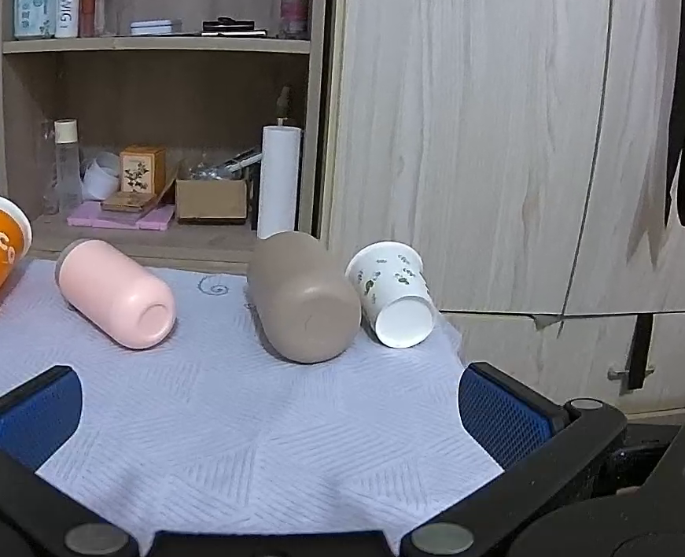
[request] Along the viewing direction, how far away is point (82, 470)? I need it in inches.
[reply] I'd say 11.9 in.
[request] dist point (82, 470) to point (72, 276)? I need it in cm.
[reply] Around 19.4 cm.
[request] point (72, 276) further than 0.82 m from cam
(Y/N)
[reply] N
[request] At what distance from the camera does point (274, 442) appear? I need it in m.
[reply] 0.355 m.
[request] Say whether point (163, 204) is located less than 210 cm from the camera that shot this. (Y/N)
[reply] Y
